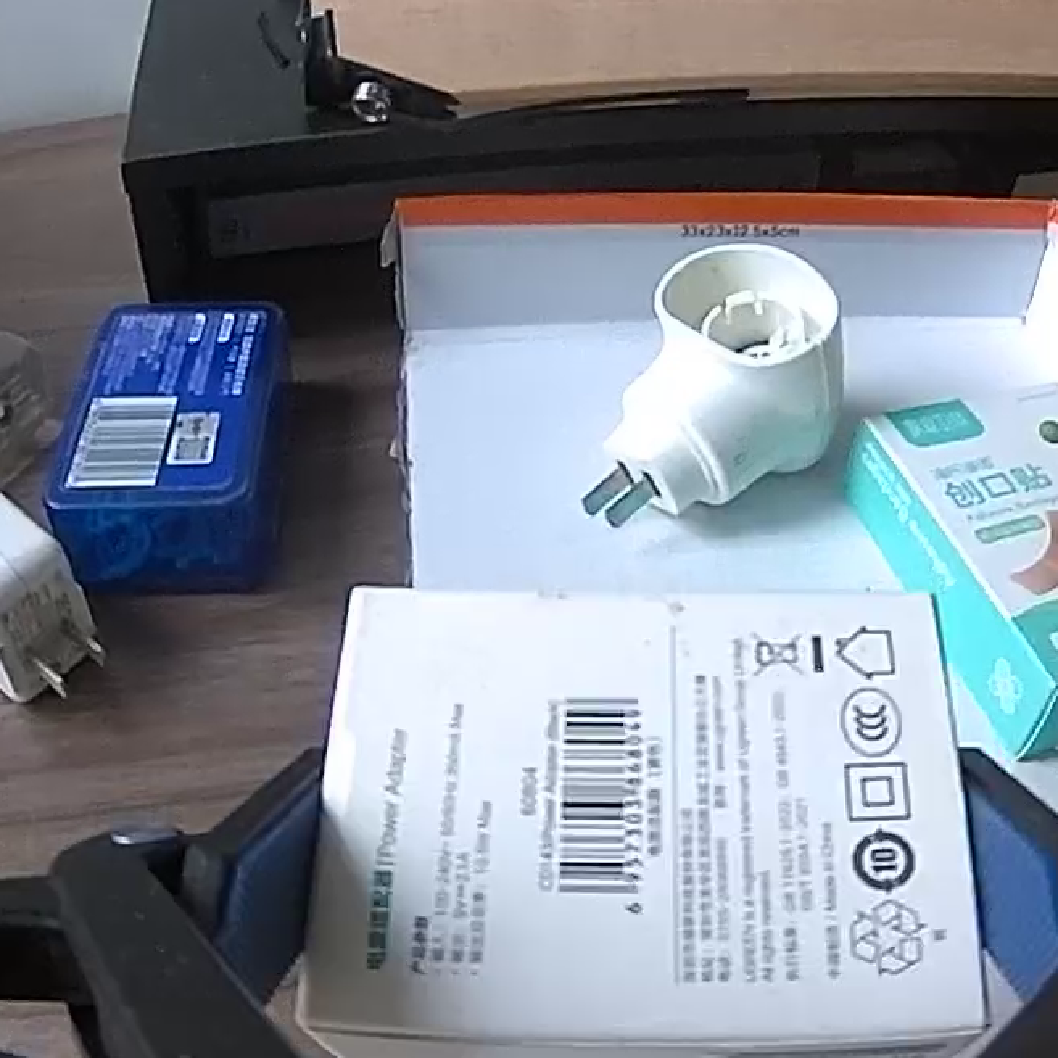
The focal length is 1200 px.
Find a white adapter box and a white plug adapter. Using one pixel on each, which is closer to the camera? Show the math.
White adapter box: at (619, 836), depth: about 12.8 cm
White plug adapter: at (735, 400), depth: about 30.9 cm
Compare the depths: 12.8 < 30.9
Closer: white adapter box
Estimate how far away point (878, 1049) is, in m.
0.118
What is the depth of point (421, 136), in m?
0.343
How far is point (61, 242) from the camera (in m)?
0.427
